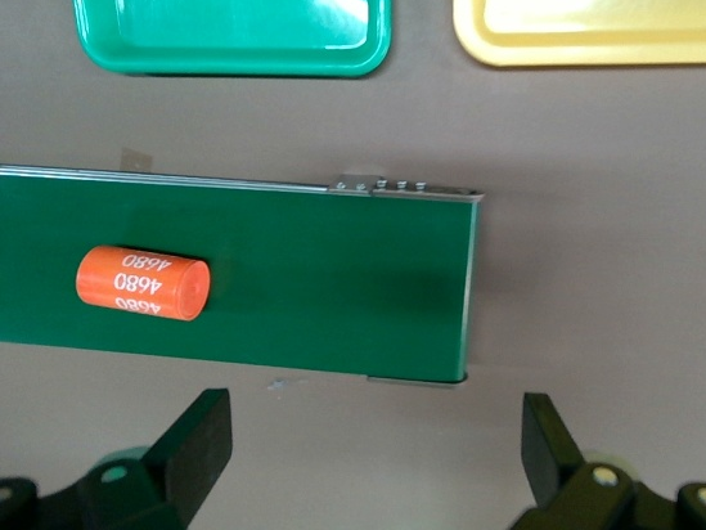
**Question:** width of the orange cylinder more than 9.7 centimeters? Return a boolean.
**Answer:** false

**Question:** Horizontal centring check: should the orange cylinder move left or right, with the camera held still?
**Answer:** right

